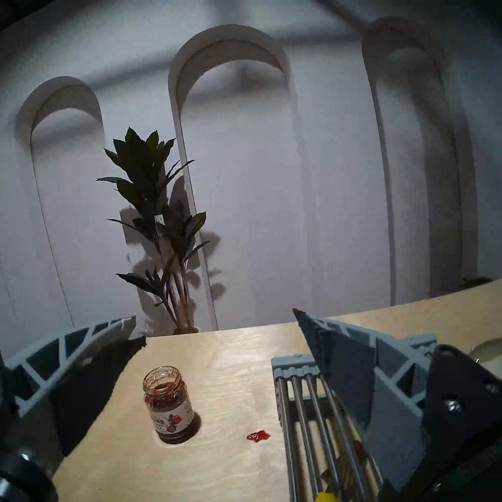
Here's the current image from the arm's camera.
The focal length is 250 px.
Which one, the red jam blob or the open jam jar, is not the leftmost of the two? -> the red jam blob
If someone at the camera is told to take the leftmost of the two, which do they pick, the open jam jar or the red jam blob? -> the open jam jar
